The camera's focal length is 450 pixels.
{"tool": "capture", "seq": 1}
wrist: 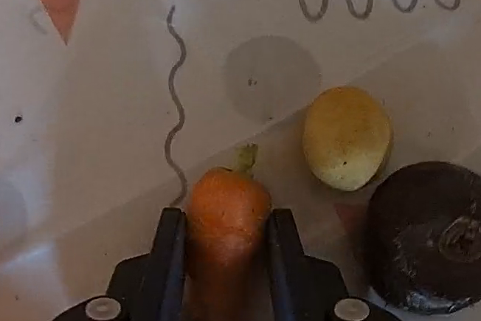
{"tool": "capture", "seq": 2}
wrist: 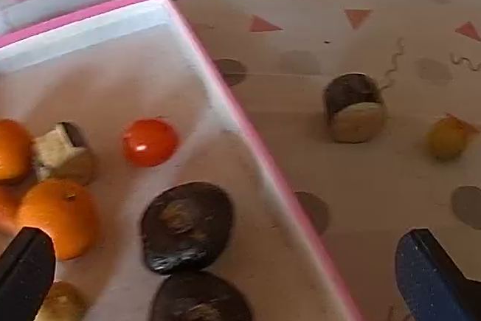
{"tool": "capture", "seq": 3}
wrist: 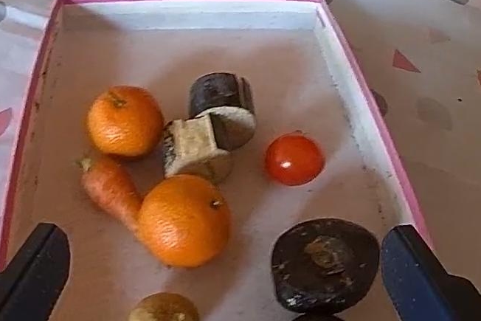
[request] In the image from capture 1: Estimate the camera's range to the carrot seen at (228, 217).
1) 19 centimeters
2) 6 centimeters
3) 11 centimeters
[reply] 3)
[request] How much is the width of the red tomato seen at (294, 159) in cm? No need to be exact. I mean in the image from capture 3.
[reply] 3 centimeters
